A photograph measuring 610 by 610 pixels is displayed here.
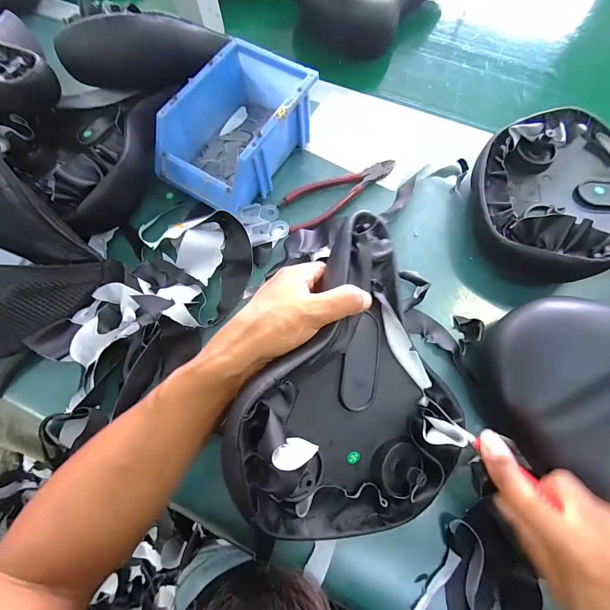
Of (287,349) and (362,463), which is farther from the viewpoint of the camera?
(362,463)

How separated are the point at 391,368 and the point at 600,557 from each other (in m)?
0.151

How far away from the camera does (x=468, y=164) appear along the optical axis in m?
0.395

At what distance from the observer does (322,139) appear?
43.5 cm

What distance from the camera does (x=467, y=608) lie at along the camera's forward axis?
0.856ft

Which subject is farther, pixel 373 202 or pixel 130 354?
pixel 373 202

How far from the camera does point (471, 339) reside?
329 millimetres

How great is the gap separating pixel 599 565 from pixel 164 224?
1.500 feet

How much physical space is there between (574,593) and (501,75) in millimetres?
588

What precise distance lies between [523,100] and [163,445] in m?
0.588

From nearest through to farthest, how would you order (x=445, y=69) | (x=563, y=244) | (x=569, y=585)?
(x=569, y=585) < (x=563, y=244) < (x=445, y=69)

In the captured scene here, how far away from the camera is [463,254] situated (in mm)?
366

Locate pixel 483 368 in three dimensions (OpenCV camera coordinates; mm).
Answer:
(167, 59, 305)

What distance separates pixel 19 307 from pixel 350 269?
0.320m

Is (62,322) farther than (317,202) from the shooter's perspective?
No

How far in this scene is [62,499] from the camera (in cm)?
20.9

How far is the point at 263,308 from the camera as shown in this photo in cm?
22.4

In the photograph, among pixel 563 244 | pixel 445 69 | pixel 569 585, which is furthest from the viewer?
pixel 445 69

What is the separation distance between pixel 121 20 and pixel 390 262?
374mm

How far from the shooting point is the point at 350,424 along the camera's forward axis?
254 millimetres

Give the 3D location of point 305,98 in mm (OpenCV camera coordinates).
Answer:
(0, -230, 366)

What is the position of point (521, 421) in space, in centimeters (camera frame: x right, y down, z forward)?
(17.9, 9.6, 27.1)

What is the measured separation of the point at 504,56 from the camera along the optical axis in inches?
19.11
